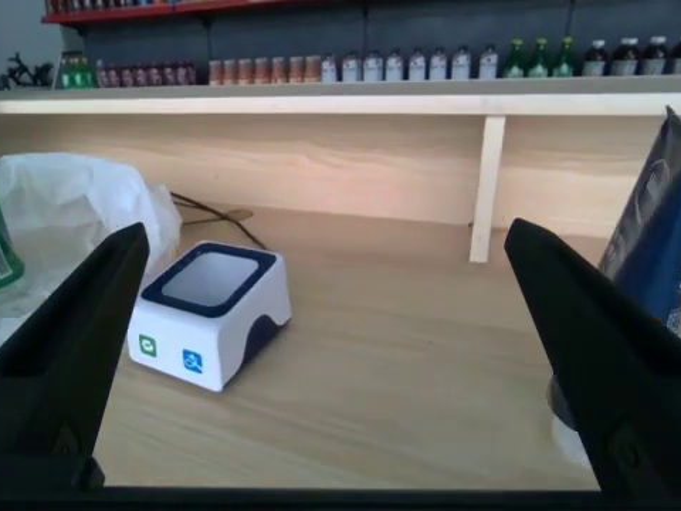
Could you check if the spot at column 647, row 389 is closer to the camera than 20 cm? Yes
